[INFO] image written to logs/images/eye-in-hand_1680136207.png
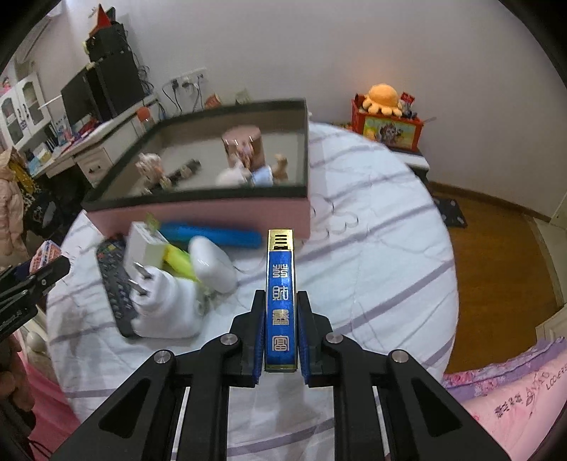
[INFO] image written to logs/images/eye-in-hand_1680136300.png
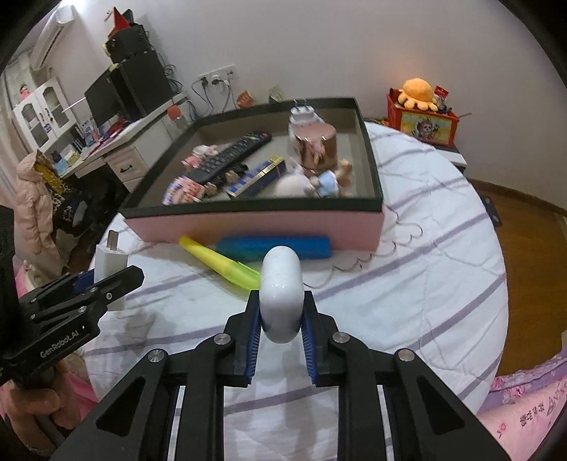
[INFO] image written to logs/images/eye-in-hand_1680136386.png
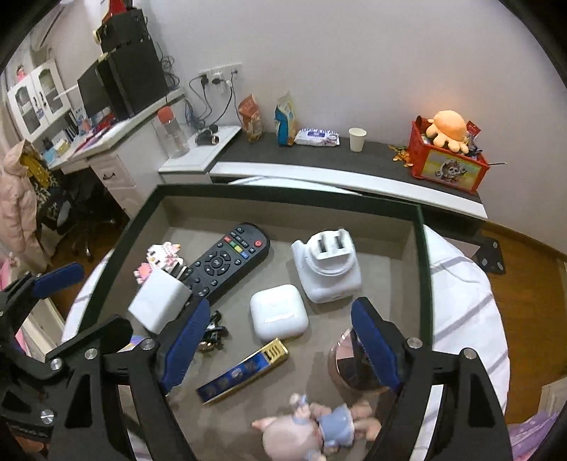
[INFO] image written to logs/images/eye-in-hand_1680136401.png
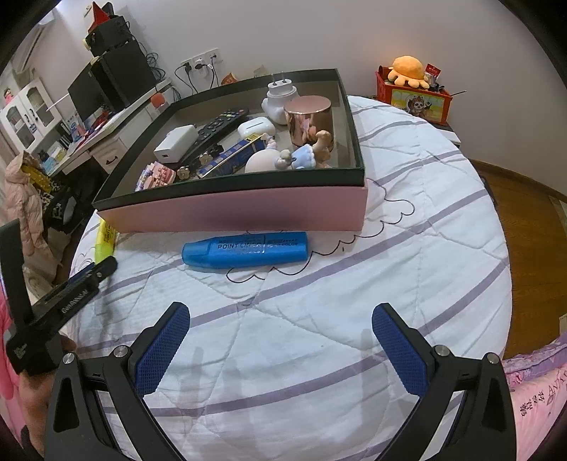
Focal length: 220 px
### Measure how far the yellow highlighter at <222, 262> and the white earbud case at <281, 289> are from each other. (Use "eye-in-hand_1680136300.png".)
Around 10.2 centimeters.

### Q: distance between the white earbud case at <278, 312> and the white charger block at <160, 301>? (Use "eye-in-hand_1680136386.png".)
Around 9.8 centimeters.

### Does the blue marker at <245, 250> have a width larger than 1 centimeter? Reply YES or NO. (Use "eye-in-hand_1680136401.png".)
YES.

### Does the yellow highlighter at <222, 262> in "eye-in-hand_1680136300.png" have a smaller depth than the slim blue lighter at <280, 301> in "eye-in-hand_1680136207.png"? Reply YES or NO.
NO.

